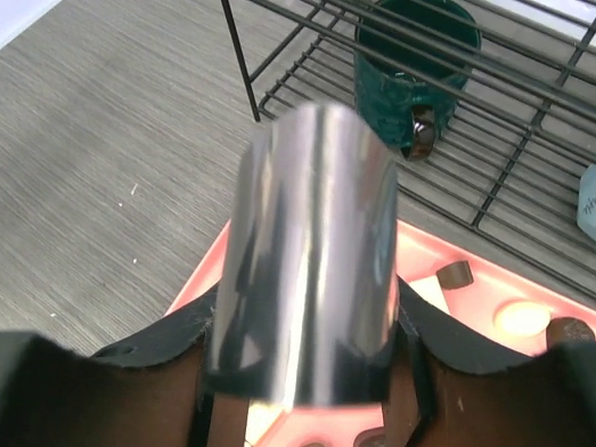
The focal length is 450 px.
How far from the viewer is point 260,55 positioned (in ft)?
1.46

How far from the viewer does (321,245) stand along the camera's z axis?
0.284 feet

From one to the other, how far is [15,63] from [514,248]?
51.3 centimetres

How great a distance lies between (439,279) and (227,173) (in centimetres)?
19.8

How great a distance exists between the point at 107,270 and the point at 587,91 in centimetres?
44.3

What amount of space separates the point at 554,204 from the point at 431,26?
0.17m

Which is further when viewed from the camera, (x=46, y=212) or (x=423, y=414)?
(x=46, y=212)

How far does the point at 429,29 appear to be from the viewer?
30.2 centimetres

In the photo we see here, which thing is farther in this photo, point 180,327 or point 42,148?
point 42,148

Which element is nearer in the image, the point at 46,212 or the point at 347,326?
the point at 347,326

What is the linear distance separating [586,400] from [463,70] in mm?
295

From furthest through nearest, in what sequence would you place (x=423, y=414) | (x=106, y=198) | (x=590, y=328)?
(x=106, y=198) > (x=590, y=328) > (x=423, y=414)

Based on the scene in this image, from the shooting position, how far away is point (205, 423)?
8.0cm

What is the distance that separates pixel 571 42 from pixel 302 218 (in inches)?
17.02

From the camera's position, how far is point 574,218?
1.104ft

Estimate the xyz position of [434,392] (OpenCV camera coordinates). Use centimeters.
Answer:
(2.1, 2.6, 6.8)

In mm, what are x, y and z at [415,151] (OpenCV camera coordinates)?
(82, -50, 306)

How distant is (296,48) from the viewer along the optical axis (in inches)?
17.26

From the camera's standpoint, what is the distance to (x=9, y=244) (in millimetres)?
386

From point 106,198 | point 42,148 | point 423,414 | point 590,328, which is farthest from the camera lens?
point 42,148

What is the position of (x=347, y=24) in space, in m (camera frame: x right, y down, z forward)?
(0.049, -0.199, 0.442)

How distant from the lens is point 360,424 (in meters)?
0.30

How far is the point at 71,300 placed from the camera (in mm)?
360
